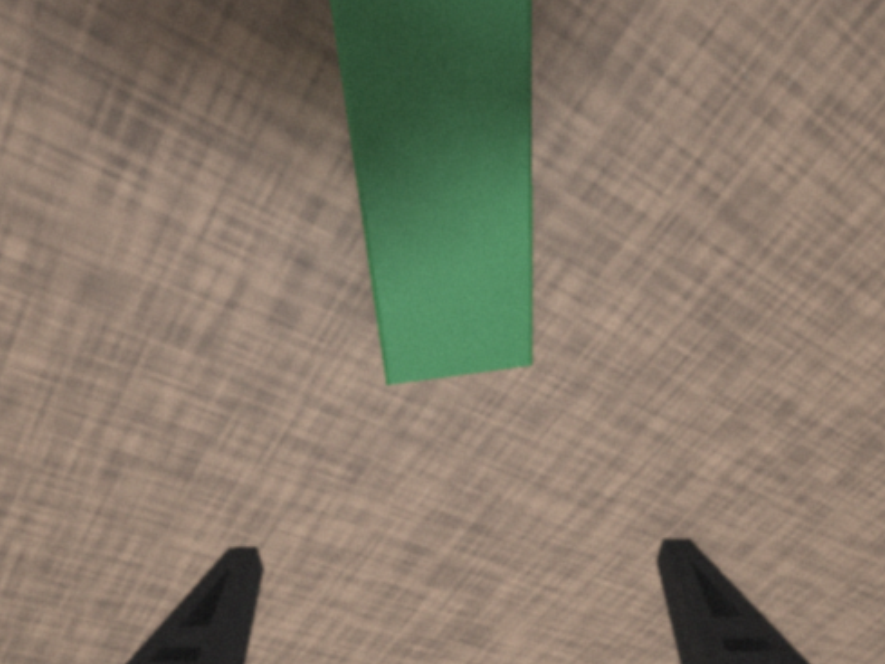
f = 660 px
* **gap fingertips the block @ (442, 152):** 10.6 centimetres
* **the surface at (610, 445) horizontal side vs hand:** Right
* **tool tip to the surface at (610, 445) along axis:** 13.2 centimetres
